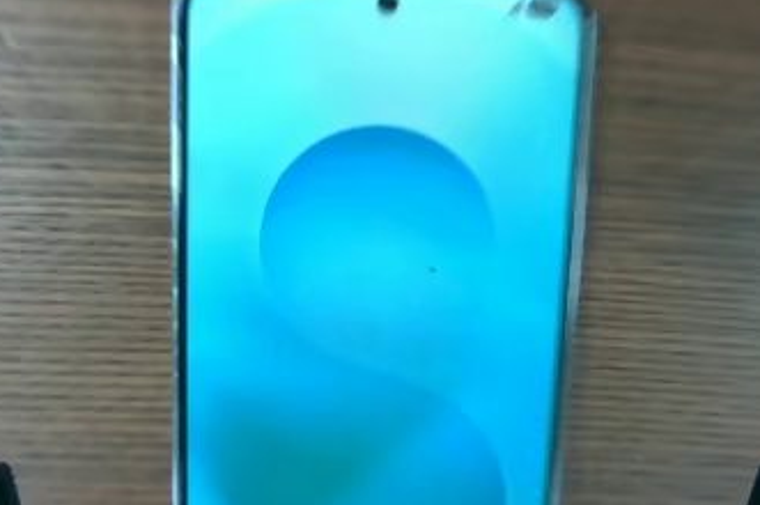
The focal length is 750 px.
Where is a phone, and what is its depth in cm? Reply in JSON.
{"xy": [380, 90], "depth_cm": 12.8}
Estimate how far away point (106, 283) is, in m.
0.137
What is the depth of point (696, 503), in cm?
15.2
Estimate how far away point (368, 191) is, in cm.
12.9
